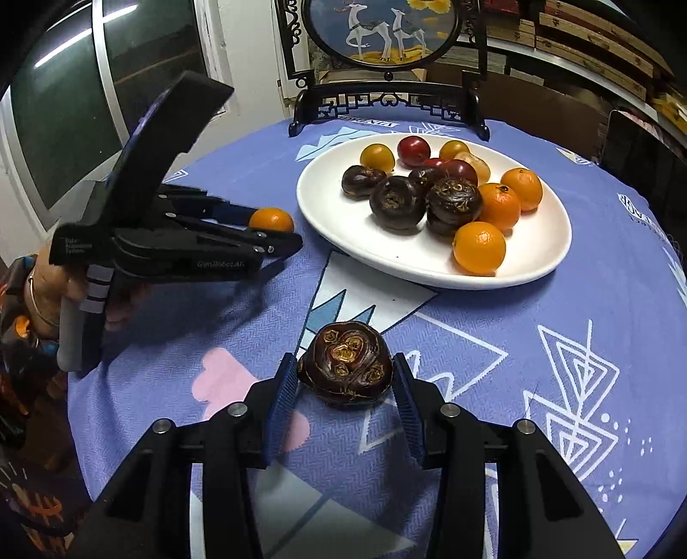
Operator: Which way should the camera pan to bring the orange at 478,241 to the middle of the frame: right or left?
a) right b) left
Robot: a)
Operator: Keeping the orange at 478,241 visible while masking the dark brown wrinkled fruit at 344,365, from which side of the image should a card slide in: left or right?
a) right b) left
Robot: b)
Operator: In a selfie-style mirrored version of this photo, is the white plate at 537,245 on the right side?
a) no b) yes
Robot: a)
